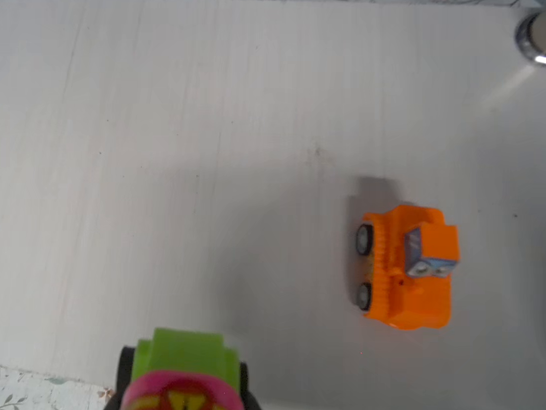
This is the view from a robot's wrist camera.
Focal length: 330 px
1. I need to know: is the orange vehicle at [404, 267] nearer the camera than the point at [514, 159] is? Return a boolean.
True
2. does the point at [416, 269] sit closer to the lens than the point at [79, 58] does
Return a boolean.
True
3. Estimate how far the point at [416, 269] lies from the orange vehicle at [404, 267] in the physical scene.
~0.005 m
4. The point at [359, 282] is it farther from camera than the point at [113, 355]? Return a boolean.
True
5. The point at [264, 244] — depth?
I'd say 0.157 m.
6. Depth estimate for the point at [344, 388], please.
0.147 m.
